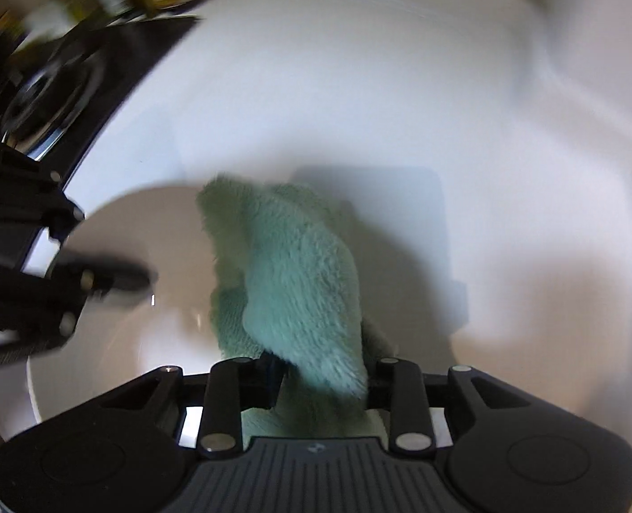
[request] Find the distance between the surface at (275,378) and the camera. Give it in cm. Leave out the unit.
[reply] 9.6
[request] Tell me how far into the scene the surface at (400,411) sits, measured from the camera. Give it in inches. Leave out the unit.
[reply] 2.5
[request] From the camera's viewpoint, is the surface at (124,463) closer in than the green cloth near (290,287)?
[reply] yes
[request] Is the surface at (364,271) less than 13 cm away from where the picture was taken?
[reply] no
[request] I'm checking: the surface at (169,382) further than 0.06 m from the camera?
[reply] yes
